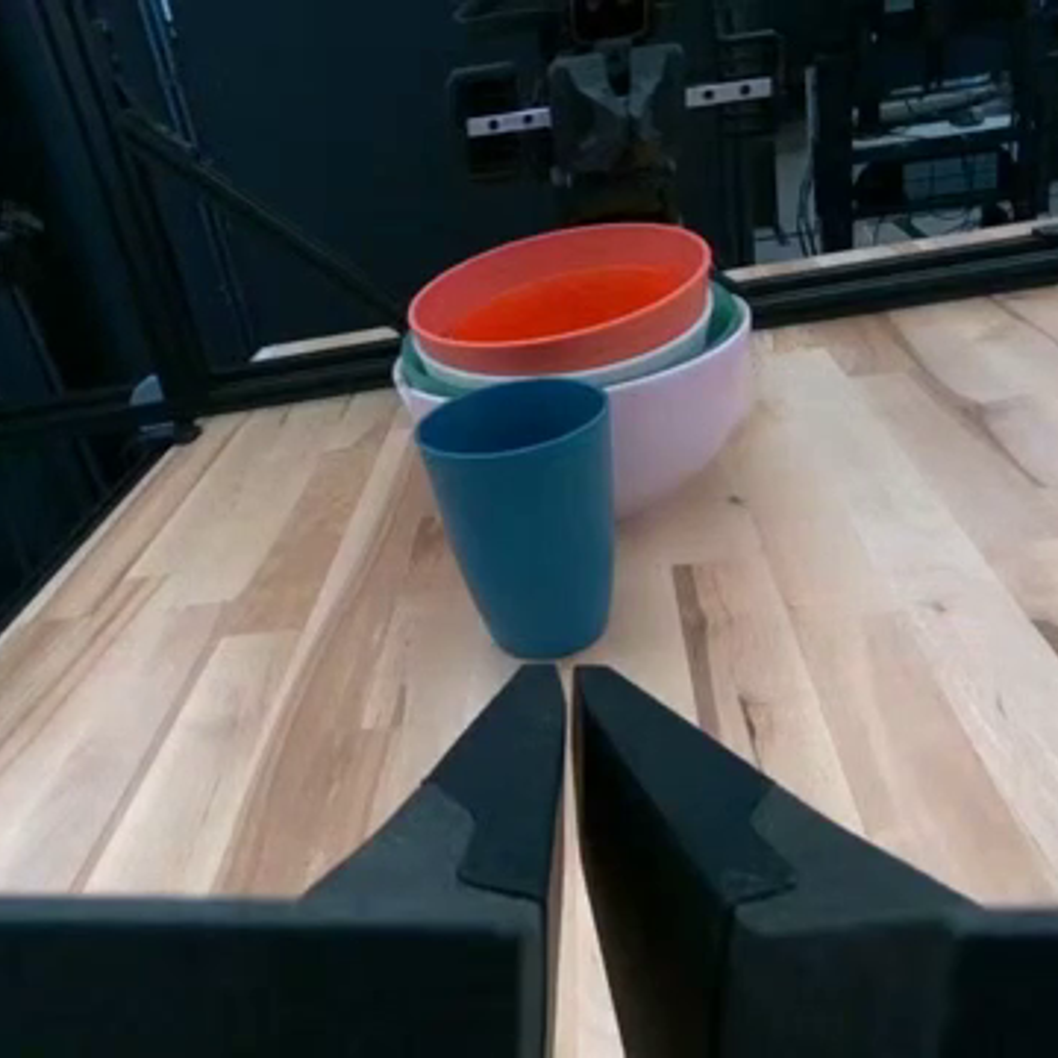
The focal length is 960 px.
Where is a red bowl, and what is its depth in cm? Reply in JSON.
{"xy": [580, 295], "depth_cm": 52.9}
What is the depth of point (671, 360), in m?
0.430
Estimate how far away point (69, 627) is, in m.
0.515
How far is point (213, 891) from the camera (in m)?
0.324
